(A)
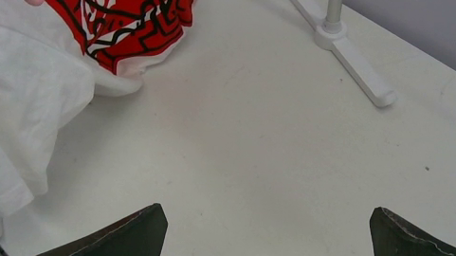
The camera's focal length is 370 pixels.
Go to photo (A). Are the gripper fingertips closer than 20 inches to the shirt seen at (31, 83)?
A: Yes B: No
A
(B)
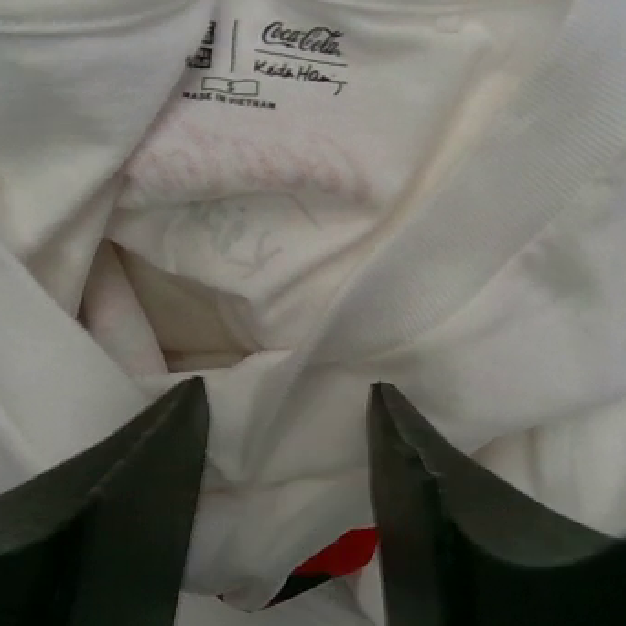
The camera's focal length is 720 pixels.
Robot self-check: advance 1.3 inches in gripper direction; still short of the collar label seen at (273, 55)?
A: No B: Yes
B
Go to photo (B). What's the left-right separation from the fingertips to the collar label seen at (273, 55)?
Left 0.1 inches.
